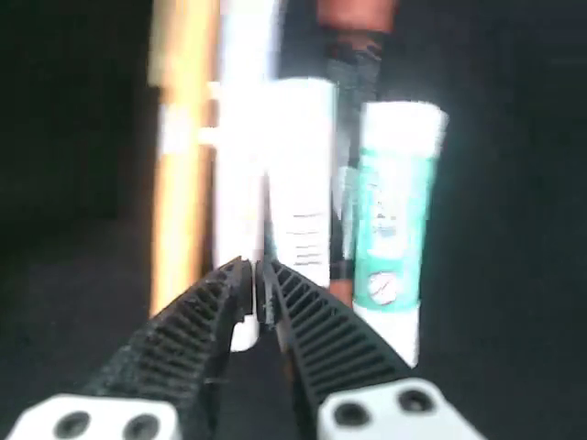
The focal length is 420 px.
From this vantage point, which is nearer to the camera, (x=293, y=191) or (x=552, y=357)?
(x=293, y=191)

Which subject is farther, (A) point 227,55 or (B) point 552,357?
(B) point 552,357

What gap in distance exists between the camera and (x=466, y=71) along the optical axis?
128 millimetres

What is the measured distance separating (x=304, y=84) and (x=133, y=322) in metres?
0.091

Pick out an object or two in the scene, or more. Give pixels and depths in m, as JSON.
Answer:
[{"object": "white tube", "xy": [303, 183], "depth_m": 0.116}, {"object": "green-and-white tube", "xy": [393, 221], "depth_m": 0.116}]

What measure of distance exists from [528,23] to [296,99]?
0.077 meters

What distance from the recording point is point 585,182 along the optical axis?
0.139 m

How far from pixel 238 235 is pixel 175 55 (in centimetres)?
5.3

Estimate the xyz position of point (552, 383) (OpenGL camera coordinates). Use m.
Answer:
(0.096, -0.062, -0.151)

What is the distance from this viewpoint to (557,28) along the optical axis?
12.8cm

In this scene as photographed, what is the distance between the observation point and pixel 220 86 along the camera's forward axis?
117 mm

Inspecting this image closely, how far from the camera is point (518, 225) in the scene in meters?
0.140

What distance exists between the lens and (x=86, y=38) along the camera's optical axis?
0.118 meters

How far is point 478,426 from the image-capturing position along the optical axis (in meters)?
0.152

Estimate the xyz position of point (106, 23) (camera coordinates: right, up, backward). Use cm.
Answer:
(-5.1, 5.4, -11.8)

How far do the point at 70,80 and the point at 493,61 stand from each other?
12.6 cm

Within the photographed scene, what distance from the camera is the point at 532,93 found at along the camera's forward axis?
131mm
